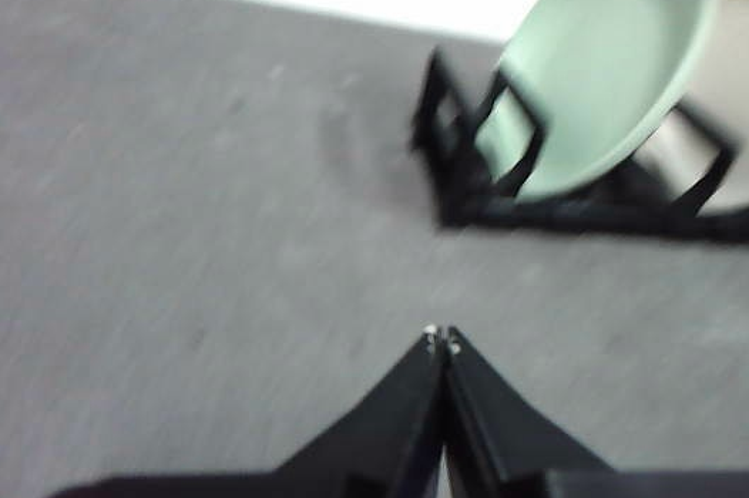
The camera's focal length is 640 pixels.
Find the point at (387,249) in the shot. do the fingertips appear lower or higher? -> Lower.
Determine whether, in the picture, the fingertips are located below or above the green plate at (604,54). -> Below.
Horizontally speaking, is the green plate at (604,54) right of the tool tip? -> Yes.
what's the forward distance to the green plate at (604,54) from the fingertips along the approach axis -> 0.356 m.
